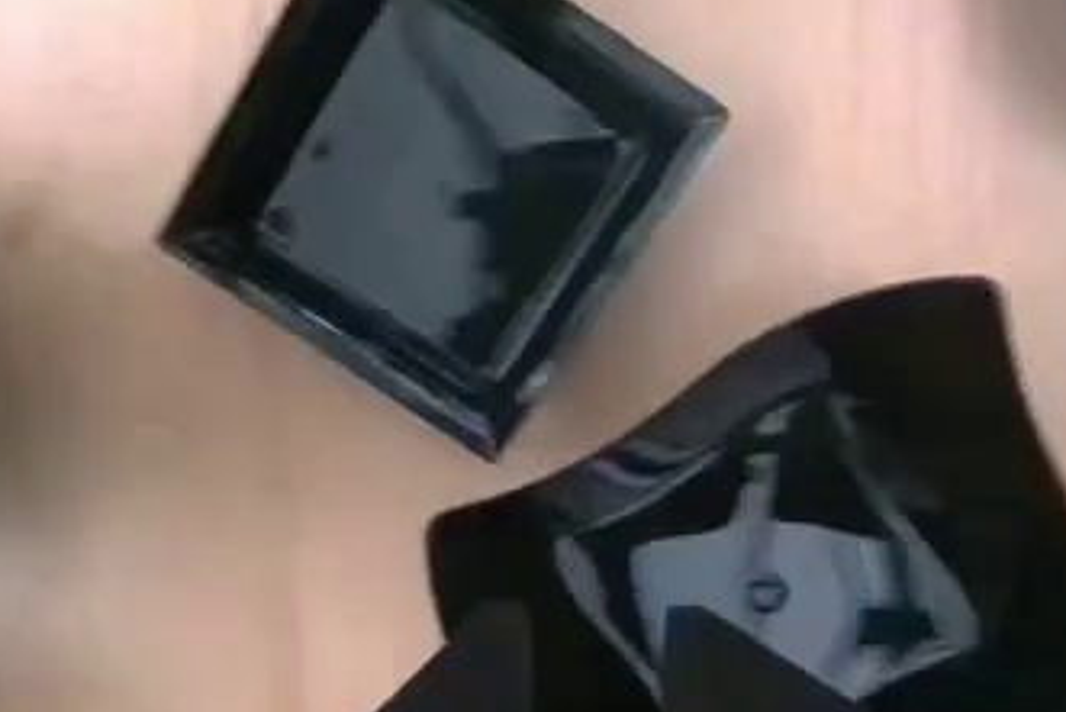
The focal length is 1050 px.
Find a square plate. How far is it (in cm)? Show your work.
Pixel: (439, 169)
Endpoints: (262, 52), (610, 285)
Span in pixels = √((610 - 262)² + (285 - 52)²) = 419 px
Physical span ≈ 6.5 cm
Depth = focal length · physical span / span in pixels = 1050 · 6.5 / 419 = 16.3 cm
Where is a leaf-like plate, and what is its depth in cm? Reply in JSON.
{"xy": [884, 581], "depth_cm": 13.9}
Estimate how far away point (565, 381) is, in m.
0.178
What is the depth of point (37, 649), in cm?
19.7
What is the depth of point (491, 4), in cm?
15.9
